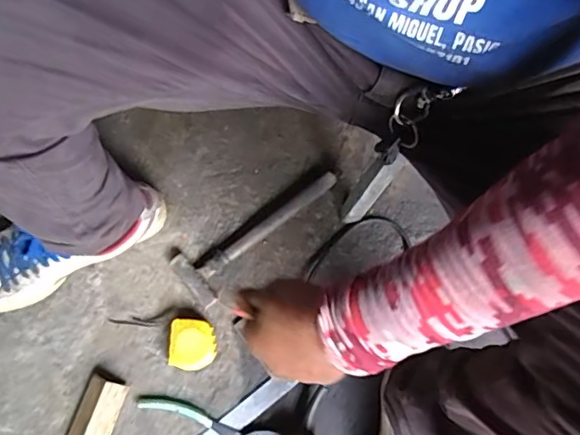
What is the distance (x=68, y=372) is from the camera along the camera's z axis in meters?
0.72

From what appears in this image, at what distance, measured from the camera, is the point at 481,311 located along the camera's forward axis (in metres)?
0.29

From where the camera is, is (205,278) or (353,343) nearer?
(353,343)

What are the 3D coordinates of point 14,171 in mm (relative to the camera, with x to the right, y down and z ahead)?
(-219, -37, 420)

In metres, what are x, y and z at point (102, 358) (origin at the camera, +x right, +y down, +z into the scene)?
(-0.257, 0.192, 0.724)

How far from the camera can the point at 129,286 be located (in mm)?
744

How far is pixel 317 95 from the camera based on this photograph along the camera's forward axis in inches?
17.11

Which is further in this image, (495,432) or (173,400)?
(173,400)

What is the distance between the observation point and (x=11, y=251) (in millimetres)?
680

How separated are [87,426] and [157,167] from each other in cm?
35.9

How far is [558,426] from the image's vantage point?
0.34 metres

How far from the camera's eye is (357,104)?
17.19 inches

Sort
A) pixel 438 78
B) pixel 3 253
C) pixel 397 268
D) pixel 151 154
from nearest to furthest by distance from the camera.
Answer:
pixel 397 268, pixel 438 78, pixel 3 253, pixel 151 154

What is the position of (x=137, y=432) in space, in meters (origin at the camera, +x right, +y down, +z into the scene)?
(-0.202, 0.285, 0.703)

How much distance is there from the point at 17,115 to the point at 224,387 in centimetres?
48.4

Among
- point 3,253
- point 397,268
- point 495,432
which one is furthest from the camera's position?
point 3,253

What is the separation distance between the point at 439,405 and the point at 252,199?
384 millimetres

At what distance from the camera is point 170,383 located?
71.7cm

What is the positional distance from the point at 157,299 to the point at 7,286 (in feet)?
0.63

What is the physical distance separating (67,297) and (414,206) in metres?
0.51

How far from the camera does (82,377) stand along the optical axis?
2.369 feet

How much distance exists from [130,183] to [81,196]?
11.5 centimetres

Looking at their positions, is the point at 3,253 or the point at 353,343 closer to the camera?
the point at 353,343
